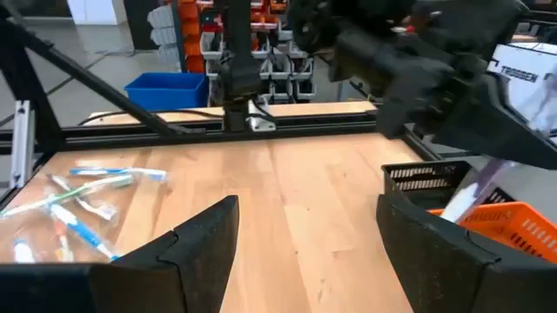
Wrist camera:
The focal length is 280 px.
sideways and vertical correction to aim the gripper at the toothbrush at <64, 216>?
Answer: Approximately 31.4 cm left and 16.0 cm down.
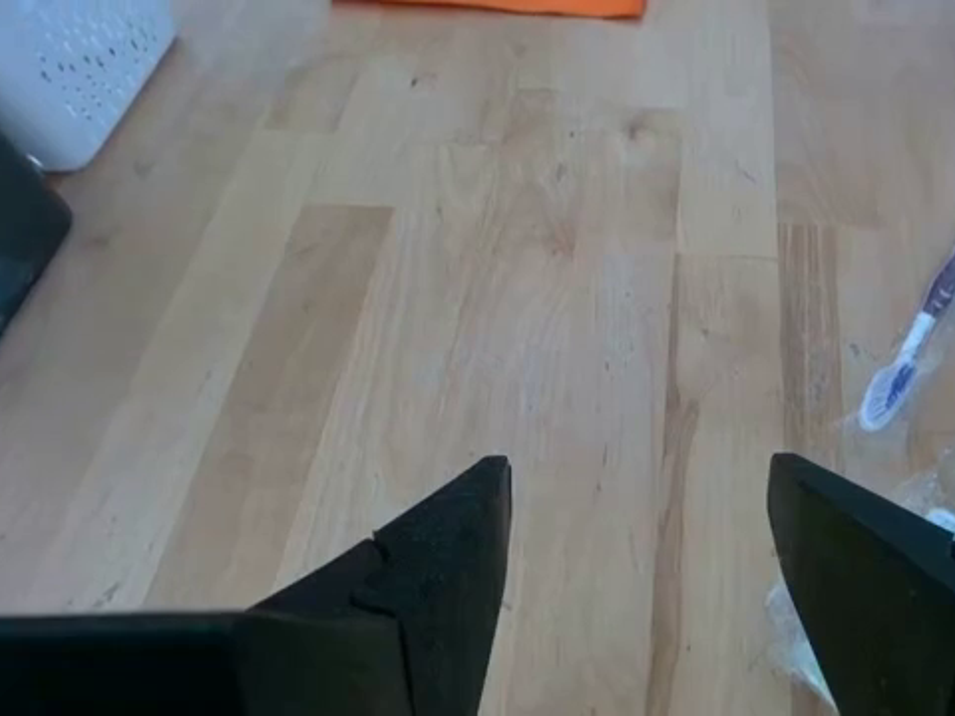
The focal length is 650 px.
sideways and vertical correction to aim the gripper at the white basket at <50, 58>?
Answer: Approximately 26.4 cm left and 8.9 cm up.
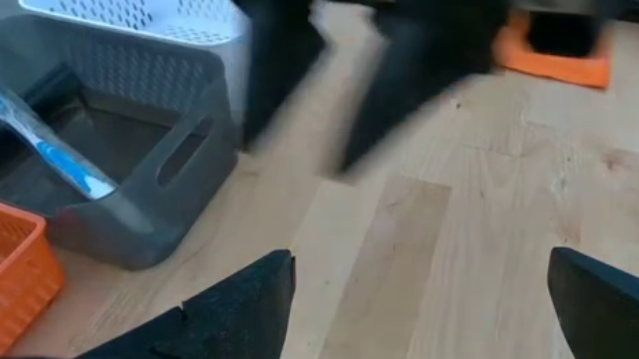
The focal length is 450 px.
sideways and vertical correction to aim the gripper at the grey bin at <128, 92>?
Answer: Approximately 22.0 cm left and 0.2 cm up.
